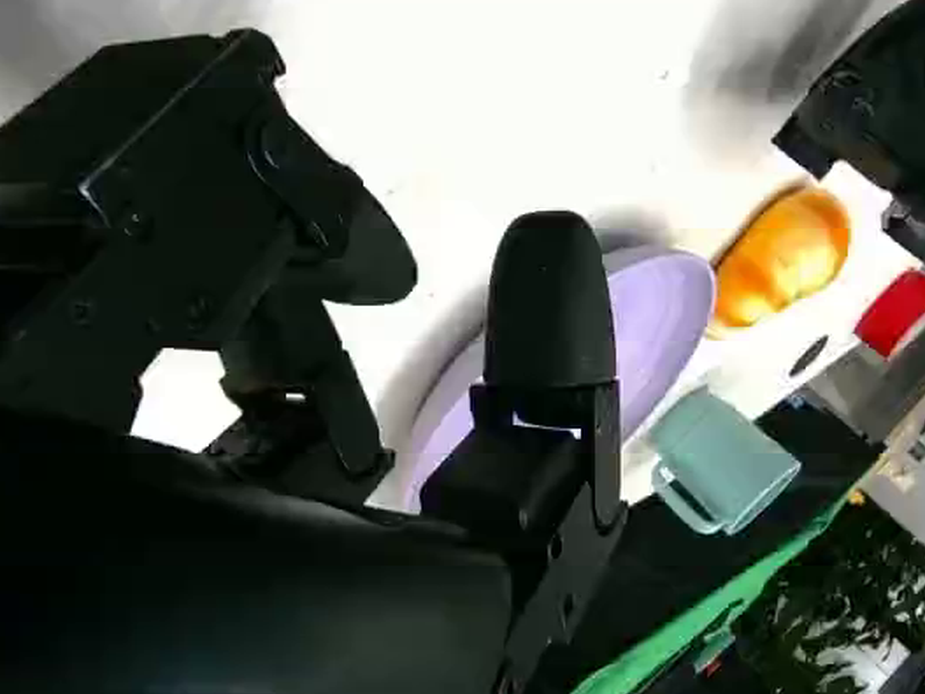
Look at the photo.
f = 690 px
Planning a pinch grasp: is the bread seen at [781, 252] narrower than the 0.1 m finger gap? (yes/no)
Yes
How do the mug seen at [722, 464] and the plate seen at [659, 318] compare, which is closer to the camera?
The plate
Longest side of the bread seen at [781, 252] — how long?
About 0.097 m
